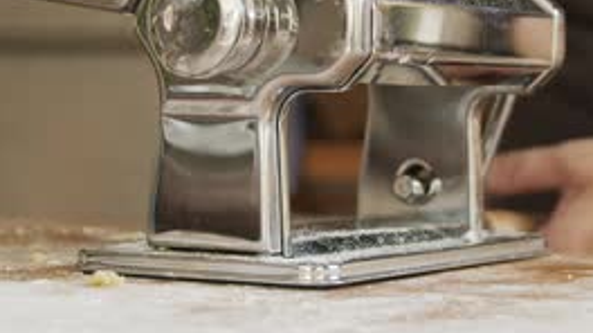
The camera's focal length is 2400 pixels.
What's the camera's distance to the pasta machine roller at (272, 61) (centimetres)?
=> The pasta machine roller at (272, 61) sits about 91.4 cm away.
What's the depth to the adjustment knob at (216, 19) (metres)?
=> That's 0.902 m.
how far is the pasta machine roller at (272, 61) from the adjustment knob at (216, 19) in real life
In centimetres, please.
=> About 2.8 cm apart.
